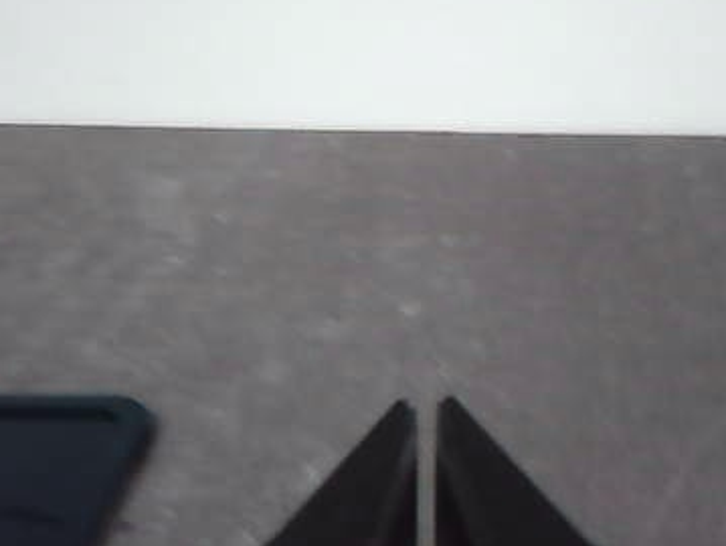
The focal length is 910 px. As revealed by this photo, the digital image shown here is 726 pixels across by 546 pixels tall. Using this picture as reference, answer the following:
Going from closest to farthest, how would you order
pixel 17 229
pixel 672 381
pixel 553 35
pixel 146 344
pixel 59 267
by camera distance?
pixel 672 381 < pixel 146 344 < pixel 59 267 < pixel 17 229 < pixel 553 35

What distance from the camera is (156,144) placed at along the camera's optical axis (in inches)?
28.65

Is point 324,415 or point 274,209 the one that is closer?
point 324,415

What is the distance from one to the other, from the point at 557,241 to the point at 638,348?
12.0cm

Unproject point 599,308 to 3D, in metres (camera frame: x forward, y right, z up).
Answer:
(0.490, 0.128, -0.019)

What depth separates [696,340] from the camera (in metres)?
0.461

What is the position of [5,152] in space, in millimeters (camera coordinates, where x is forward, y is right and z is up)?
(722, -276, 94)

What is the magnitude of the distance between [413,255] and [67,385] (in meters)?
0.208

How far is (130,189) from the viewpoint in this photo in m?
0.655

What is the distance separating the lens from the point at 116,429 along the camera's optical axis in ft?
1.369

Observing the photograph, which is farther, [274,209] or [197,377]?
[274,209]

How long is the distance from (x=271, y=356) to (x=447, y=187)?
0.732ft

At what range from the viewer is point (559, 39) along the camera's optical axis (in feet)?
2.240

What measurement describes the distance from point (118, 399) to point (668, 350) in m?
0.266

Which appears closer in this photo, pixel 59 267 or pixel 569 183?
pixel 59 267

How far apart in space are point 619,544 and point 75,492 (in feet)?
0.710

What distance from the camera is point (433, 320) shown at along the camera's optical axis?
489 mm

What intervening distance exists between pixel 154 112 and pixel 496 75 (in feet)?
0.932

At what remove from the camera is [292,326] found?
1.613ft

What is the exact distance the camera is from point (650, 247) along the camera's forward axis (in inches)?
21.50

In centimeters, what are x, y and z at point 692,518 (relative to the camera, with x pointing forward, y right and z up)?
(35.8, 12.9, -9.6)

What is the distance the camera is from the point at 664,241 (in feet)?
1.814

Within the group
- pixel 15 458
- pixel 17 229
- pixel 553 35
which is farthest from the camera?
pixel 553 35
